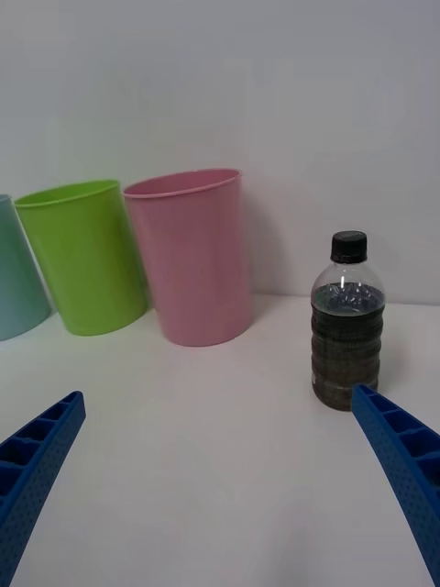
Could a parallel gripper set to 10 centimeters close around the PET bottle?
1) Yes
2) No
1) Yes
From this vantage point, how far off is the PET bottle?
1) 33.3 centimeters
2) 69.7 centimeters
1) 33.3 centimeters
